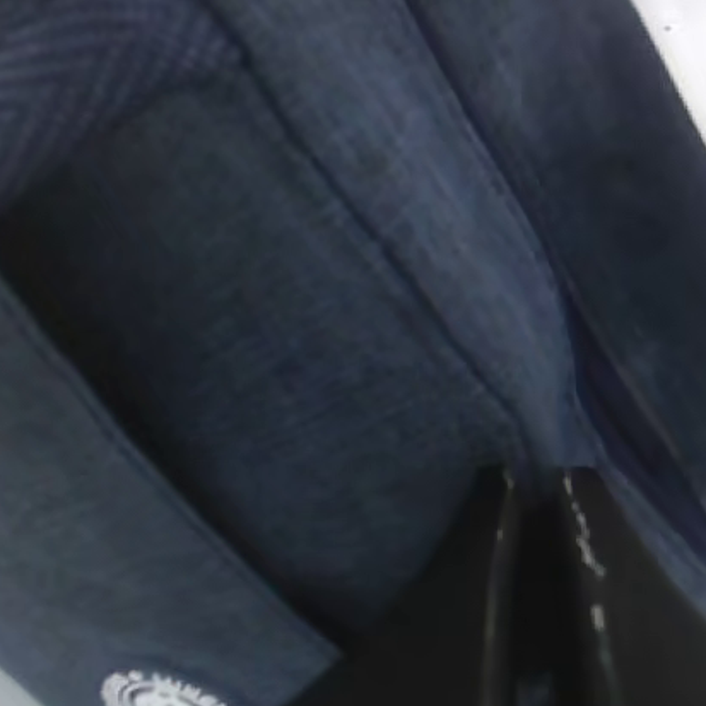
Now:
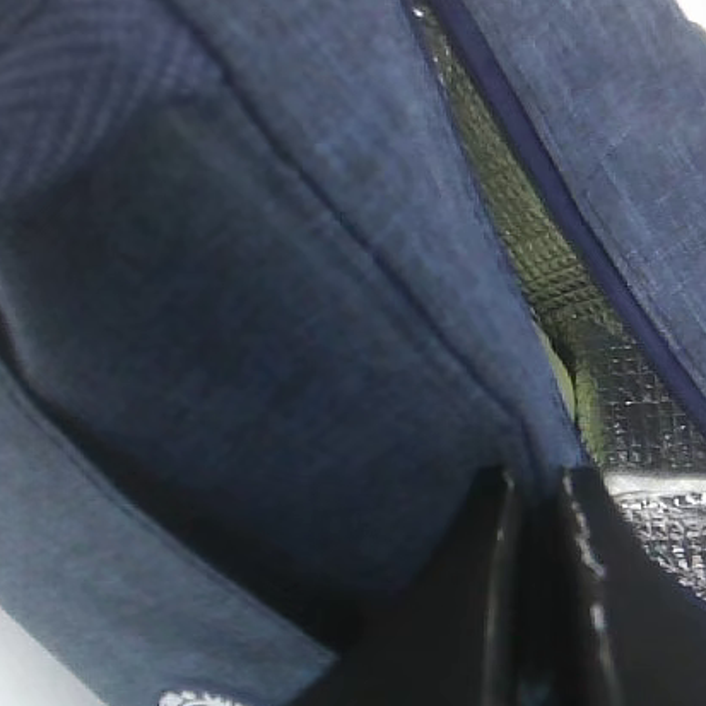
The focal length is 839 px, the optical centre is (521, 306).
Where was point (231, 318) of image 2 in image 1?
moved
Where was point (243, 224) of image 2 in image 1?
moved
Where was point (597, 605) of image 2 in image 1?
on the gripper
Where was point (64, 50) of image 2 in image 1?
moved
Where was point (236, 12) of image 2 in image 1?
moved
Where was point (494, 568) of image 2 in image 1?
on the gripper
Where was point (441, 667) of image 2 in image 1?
on the gripper
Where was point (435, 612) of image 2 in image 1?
on the gripper
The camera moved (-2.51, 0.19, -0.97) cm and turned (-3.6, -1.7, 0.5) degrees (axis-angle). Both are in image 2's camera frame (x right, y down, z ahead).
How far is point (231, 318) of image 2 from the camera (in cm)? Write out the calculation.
Same point in image 1: it moved, so can't triangulate
Estimated depth ≈ 10.9 cm
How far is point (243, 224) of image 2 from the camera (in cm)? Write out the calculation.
Same point in image 1: it moved, so can't triangulate
Estimated depth ≈ 10.2 cm
